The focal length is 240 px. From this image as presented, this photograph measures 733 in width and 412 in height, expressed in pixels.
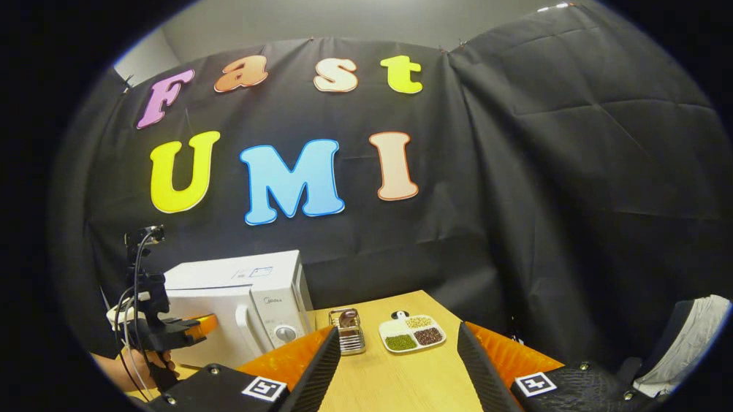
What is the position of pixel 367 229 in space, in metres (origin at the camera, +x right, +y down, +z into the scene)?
(0.005, 0.091, 0.814)

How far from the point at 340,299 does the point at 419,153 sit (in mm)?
695

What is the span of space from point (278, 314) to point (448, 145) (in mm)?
902

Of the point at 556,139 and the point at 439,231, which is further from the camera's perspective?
the point at 439,231

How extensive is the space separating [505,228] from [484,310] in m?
0.38

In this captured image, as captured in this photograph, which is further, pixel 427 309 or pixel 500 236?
pixel 500 236

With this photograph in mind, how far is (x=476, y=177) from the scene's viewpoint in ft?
2.87

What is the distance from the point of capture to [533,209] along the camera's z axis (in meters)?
0.67

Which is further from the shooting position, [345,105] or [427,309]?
[345,105]

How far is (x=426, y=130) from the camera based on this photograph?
0.92 m

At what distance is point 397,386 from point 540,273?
0.64 m

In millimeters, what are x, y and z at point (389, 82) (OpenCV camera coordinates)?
(79, -623, 906)

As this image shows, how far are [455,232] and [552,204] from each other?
397 mm

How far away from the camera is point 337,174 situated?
0.81m

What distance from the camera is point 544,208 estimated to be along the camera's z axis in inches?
24.87

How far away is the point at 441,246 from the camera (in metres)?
0.85

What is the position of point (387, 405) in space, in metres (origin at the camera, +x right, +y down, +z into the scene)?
(0.020, 0.379, 0.256)

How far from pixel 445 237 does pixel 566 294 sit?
52.6cm

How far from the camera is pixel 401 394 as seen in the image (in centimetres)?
28.1

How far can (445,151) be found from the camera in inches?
35.94

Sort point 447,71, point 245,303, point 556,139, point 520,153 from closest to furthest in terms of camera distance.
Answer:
point 245,303 < point 556,139 < point 520,153 < point 447,71

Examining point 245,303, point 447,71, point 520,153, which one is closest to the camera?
point 245,303

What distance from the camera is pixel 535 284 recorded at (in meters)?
0.62
